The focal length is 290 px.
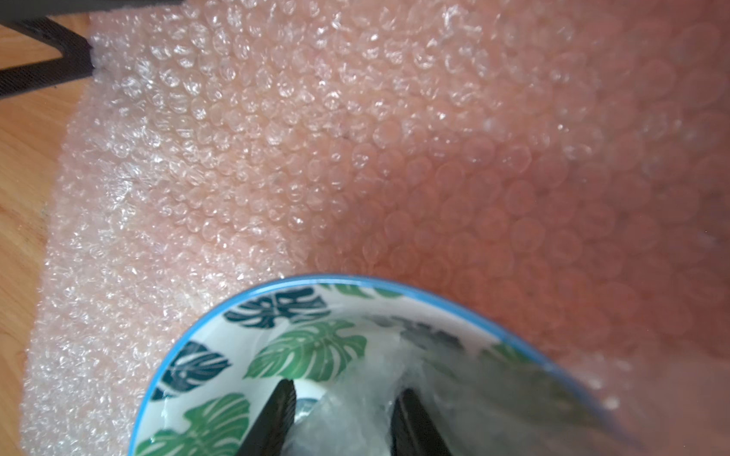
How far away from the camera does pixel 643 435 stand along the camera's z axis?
0.292 ft

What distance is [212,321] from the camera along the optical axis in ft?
0.273

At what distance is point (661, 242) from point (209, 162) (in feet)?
0.529

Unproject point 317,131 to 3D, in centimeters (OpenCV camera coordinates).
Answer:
(-1.9, -3.5, 11.3)

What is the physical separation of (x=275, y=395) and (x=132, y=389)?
12.8cm

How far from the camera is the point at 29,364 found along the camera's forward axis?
18.1 cm

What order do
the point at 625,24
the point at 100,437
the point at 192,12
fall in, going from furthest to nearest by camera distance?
the point at 100,437, the point at 192,12, the point at 625,24

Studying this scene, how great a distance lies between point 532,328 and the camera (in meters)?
0.096

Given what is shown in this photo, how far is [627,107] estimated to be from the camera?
0.284 feet

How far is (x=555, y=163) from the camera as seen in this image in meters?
0.091

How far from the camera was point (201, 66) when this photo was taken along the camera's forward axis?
128 mm

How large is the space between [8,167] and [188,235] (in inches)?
7.06

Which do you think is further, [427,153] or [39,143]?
[39,143]

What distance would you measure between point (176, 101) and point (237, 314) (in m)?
0.108

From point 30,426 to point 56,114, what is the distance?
0.653ft

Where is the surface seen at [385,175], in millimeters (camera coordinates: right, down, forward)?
(7, -18, 106)

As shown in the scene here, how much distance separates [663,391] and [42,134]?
318mm

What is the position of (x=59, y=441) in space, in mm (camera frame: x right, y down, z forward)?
(-199, 130, 172)

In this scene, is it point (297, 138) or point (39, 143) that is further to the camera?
point (39, 143)

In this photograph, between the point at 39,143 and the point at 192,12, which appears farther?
the point at 39,143

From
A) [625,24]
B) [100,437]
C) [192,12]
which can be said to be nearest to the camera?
[625,24]

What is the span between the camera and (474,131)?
9.7 centimetres

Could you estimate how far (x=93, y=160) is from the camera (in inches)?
6.01
